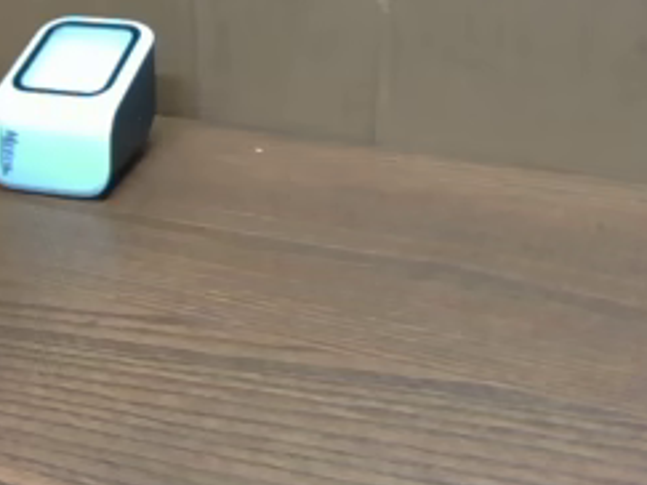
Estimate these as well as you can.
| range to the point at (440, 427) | 15.1 inches |
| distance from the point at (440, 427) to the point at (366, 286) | 4.6 inches |
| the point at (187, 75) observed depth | 26.9 inches |
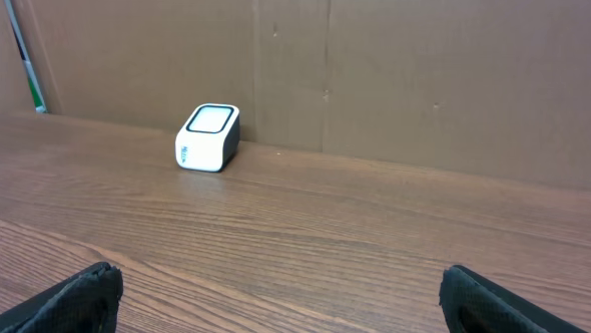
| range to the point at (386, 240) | 16.0 inches |
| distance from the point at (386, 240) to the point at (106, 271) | 14.4 inches |
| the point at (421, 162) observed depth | 23.8 inches |
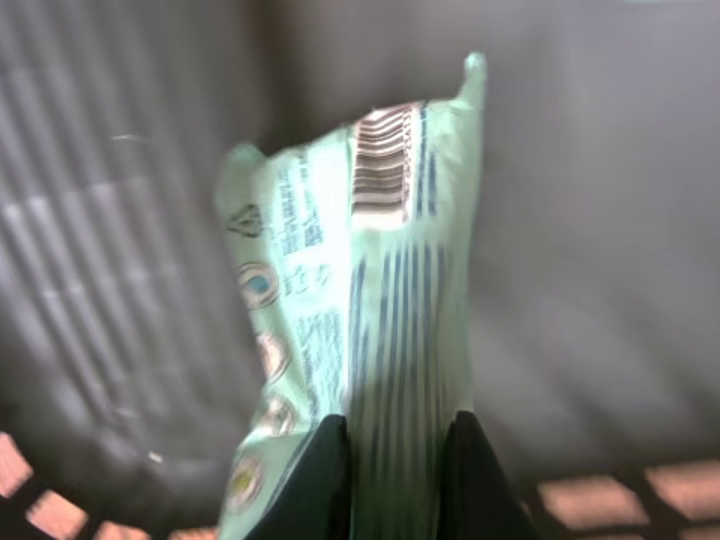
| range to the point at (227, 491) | 7.9 inches |
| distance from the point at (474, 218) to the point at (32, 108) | 5.6 inches |
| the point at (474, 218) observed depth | 6.1 inches |
